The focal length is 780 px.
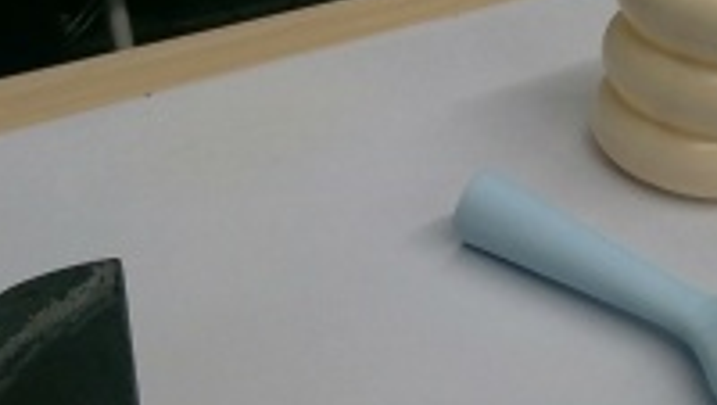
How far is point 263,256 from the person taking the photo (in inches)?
12.41

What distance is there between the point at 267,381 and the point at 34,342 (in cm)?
19.8

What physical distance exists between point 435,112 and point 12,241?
203 mm

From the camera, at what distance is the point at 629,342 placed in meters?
0.275

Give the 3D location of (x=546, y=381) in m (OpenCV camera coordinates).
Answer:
(0.065, 0.062, 0.261)

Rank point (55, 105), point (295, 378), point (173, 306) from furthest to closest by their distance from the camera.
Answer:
point (55, 105), point (173, 306), point (295, 378)

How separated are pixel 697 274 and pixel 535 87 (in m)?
0.158

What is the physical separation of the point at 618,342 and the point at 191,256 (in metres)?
0.168

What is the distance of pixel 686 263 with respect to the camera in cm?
30.9

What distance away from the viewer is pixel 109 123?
0.394 m

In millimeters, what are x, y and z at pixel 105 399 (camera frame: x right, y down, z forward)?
(-26, 20, 82)

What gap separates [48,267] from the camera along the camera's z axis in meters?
0.312

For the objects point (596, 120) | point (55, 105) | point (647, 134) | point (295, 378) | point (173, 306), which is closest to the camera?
point (295, 378)

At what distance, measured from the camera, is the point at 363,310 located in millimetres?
291

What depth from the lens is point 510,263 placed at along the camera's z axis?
12.21 inches

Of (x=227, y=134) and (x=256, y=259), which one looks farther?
(x=227, y=134)

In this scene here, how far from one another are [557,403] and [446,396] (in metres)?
0.037

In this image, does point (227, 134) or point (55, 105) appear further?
point (55, 105)

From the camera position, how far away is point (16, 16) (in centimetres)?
142.3

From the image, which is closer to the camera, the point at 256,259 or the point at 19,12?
the point at 256,259

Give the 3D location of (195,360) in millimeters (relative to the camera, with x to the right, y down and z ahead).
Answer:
(-55, 54, 272)

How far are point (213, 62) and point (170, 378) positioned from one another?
0.875 ft

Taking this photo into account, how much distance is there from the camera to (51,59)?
1483 millimetres
